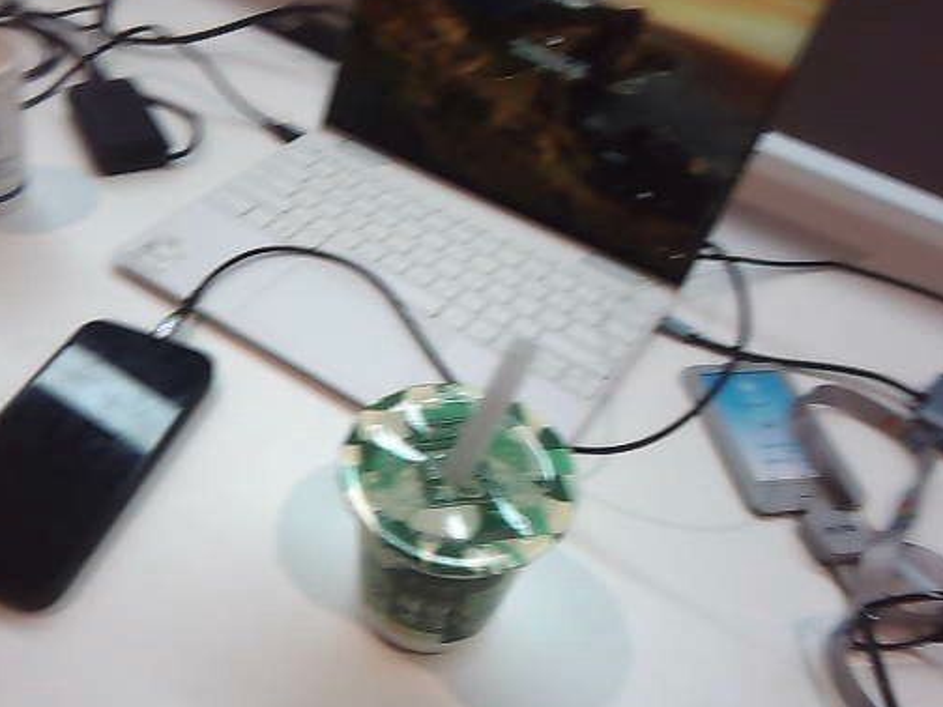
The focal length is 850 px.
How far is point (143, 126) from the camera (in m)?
0.592
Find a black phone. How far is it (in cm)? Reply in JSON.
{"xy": [17, 513], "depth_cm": 38.5}
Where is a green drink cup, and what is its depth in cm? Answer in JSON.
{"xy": [446, 545], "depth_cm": 29.5}
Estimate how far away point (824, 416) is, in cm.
49.5
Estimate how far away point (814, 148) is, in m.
0.662
